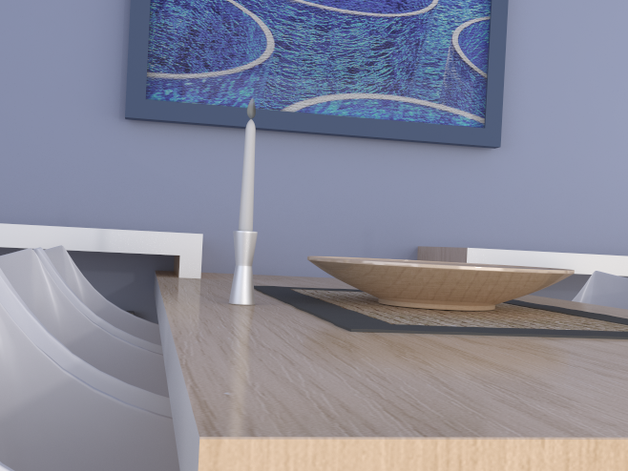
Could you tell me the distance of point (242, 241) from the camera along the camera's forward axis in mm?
1408

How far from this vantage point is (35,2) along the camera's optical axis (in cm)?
267

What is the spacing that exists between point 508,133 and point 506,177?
0.16 metres

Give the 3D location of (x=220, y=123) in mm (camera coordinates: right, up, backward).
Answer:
(-296, 357, -2711)

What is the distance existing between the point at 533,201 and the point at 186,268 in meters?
1.34

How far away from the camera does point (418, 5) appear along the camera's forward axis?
284 centimetres

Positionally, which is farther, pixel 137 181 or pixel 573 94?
pixel 573 94

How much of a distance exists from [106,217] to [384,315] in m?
1.61

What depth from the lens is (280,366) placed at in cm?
72

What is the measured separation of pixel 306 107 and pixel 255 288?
1017mm

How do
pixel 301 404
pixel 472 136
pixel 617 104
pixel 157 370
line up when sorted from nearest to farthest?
1. pixel 301 404
2. pixel 157 370
3. pixel 472 136
4. pixel 617 104

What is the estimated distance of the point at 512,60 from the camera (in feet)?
9.78

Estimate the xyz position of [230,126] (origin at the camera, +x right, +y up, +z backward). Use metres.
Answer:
(-0.27, 0.35, -2.73)

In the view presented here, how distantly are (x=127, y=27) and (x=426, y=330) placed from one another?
1.97 metres

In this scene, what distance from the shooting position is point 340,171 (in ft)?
9.38

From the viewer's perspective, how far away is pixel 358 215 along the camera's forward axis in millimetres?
2870

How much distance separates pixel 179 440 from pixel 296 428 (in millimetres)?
197

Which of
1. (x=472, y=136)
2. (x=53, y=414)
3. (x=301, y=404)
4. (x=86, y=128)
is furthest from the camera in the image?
(x=472, y=136)

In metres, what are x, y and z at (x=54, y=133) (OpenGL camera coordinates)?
(-0.81, 0.32, -2.68)

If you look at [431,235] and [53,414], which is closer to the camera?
[53,414]

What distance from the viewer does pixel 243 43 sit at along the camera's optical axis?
273cm

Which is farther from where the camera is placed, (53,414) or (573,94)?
(573,94)

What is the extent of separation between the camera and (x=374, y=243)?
288cm
